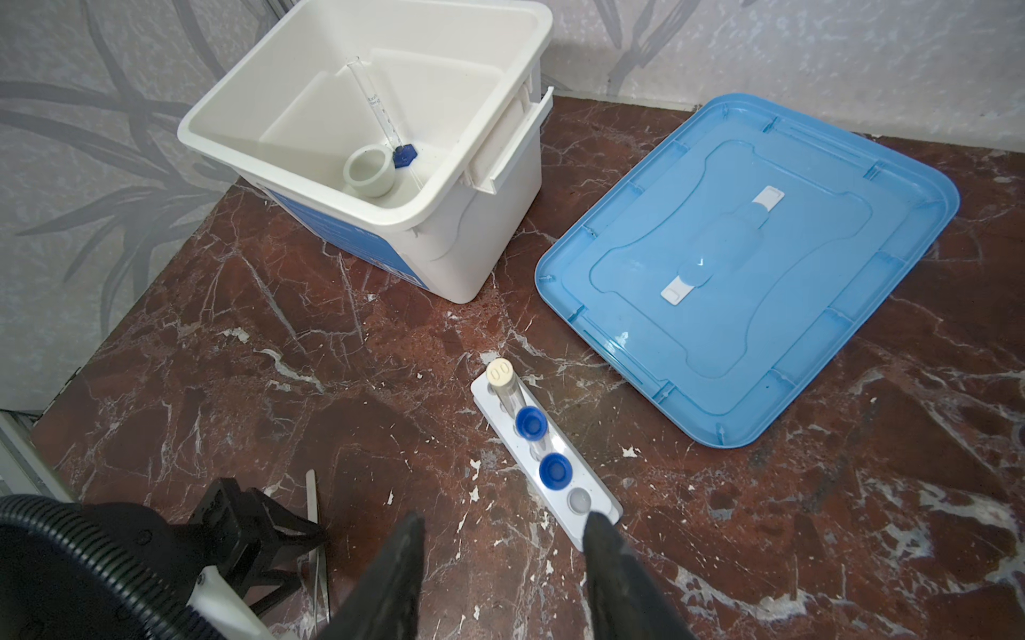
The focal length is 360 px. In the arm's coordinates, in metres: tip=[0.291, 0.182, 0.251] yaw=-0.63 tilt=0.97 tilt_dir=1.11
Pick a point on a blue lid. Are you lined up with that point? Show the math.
Blue lid: pixel (734, 258)
Spot straight below the gripper: (559, 524)
Error right in the picture ≈ 0.188 m
Error up in the picture ≈ 0.215 m
Picture right, in the arm's axes = (cos(yaw), sin(yaw)) = (cos(-0.63), sin(-0.63)) = (0.808, -0.589)
Picture up, in the arm's axes = (-sin(yaw), cos(yaw)) = (0.589, 0.808)
Move = error right * picture right + error up * picture up = 0.188 * (0.808, -0.589) + 0.215 * (0.589, 0.808) = (0.279, 0.063) m
Goal = tip + move = (0.291, 0.182) + (0.279, 0.063) = (0.570, 0.245) m
Length of the move = sqrt(0.279^2 + 0.063^2) = 0.286 m
Lined up (within 0.02 m)? 0.286 >= 0.02, so no
